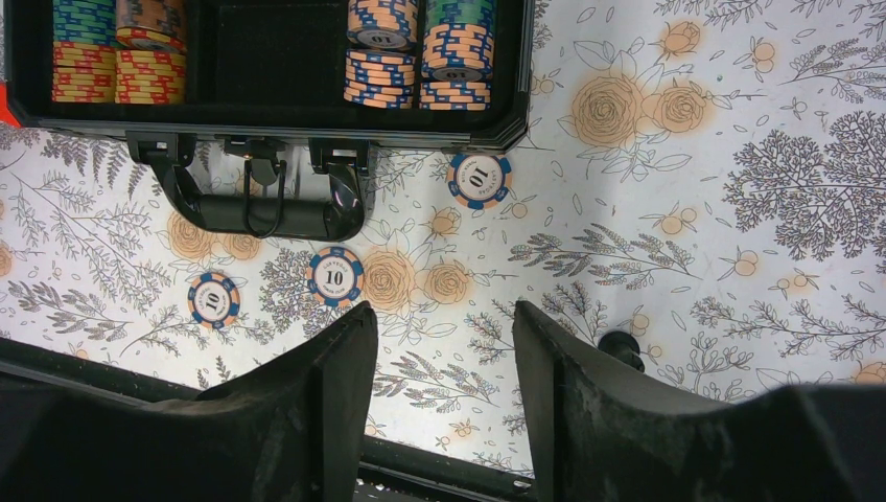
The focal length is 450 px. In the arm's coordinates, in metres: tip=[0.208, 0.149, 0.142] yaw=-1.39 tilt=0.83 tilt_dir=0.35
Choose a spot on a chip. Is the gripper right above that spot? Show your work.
Chip: pixel (336, 267)
Going straight down, the gripper lands at: (488, 272)
Error right in the image ~ -0.100 m
Error up in the image ~ 0.004 m
Image right, in the arm's axes = (cos(yaw), sin(yaw)) = (cos(-1.39), sin(-1.39)) = (0.180, -0.984)
Image up, in the arm's axes = (-sin(yaw), cos(yaw)) = (0.984, 0.180)
Move = error right * image right + error up * image up = -0.100 * (0.180, -0.984) + 0.004 * (0.984, 0.180) = (-0.014, 0.099) m
Target = tip + move = (0.208, 0.149) + (-0.014, 0.099) = (0.194, 0.248) m
Distance to move = sqrt((-0.014)**2 + 0.099**2) = 0.100 m
Lined up (within 0.02 m)? 0.100 >= 0.02, so no
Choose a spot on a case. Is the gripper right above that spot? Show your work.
Case: pixel (253, 51)
Going straight down, the gripper lands at: (488, 272)
Error right in the image ~ -0.150 m
Error up in the image ~ 0.144 m
Image right, in the arm's axes = (cos(yaw), sin(yaw)) = (cos(-1.39), sin(-1.39)) = (0.180, -0.984)
Image up, in the arm's axes = (-sin(yaw), cos(yaw)) = (0.984, 0.180)
Move = error right * image right + error up * image up = -0.150 * (0.180, -0.984) + 0.144 * (0.984, 0.180) = (0.115, 0.174) m
Target = tip + move = (0.208, 0.149) + (0.115, 0.174) = (0.323, 0.323) m
Distance to move = sqrt(0.115**2 + 0.174**2) = 0.209 m
Lined up (within 0.02 m)? 0.209 >= 0.02, so no
